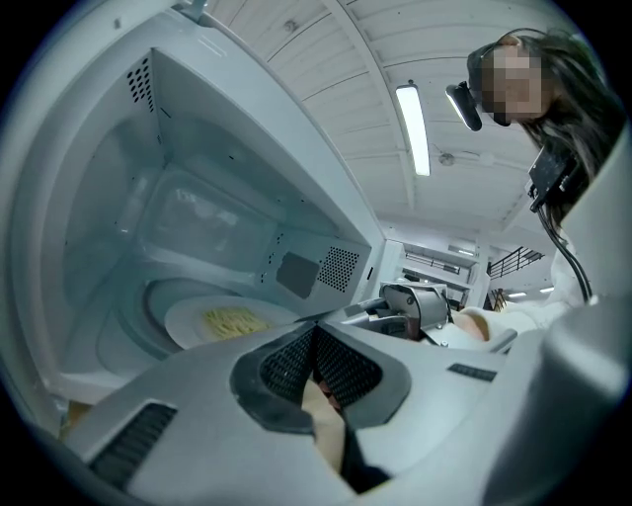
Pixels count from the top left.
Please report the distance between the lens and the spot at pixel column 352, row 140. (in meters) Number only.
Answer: 2.151
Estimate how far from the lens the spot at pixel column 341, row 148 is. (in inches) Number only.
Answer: 95.6
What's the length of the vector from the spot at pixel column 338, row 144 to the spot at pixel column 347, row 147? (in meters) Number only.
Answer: 0.172
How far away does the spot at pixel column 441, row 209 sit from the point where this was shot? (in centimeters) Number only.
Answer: 258.8
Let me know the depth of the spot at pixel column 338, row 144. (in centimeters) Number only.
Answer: 235.7
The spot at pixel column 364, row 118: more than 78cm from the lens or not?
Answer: yes
